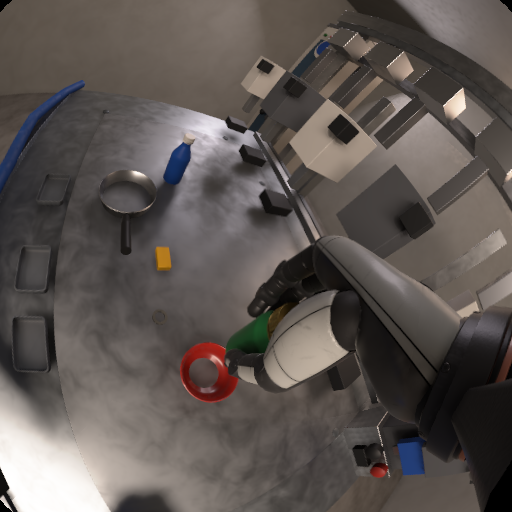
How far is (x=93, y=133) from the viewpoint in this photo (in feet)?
1.572

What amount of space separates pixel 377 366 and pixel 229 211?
1.991ft

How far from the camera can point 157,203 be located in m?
0.495

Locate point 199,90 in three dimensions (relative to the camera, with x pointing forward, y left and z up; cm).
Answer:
(237.4, 82.2, 240.9)

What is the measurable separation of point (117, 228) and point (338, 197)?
113.18 inches

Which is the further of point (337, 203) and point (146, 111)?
point (337, 203)

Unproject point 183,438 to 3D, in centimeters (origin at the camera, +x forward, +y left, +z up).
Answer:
(26.1, 12.7, -31.9)

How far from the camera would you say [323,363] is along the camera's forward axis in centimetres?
9.7

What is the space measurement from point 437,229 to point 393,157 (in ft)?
3.389

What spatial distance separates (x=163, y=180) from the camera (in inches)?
21.47

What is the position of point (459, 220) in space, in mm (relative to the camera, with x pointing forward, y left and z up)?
(1495, -2143, 374)

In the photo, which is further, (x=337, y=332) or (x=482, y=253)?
(x=482, y=253)

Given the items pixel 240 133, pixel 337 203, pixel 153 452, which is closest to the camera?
pixel 153 452

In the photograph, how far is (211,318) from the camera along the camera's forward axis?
42.7 cm

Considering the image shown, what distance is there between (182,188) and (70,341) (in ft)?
1.586

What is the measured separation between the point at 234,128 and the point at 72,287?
981 mm

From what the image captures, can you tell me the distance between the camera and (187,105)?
2.536 m

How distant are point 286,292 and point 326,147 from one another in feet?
1.351

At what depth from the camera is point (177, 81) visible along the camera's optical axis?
83.67 inches

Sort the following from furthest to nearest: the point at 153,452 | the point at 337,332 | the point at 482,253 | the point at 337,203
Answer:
the point at 337,203
the point at 482,253
the point at 153,452
the point at 337,332

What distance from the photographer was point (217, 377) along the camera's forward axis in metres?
0.364

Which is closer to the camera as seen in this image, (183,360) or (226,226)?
(183,360)

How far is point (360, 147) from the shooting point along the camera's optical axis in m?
0.491
